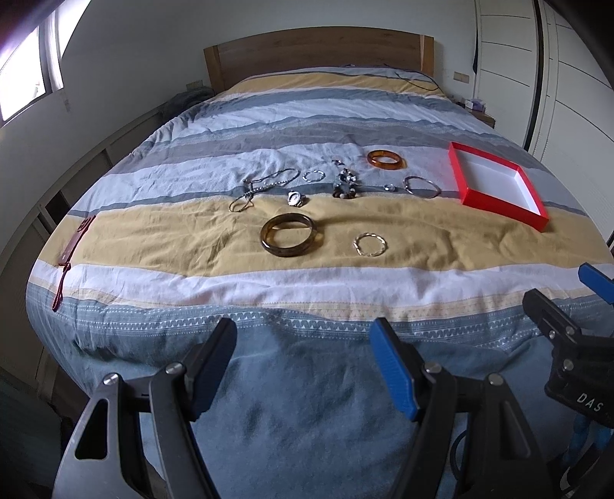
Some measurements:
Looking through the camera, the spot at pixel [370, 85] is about 1134 mm away.
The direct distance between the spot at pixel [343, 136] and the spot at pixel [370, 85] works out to 1034 mm.
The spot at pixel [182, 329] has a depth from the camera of 213 mm.
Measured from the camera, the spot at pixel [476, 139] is 538 mm away.
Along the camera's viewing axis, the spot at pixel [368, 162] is 445 mm out.
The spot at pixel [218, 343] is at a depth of 88 mm.
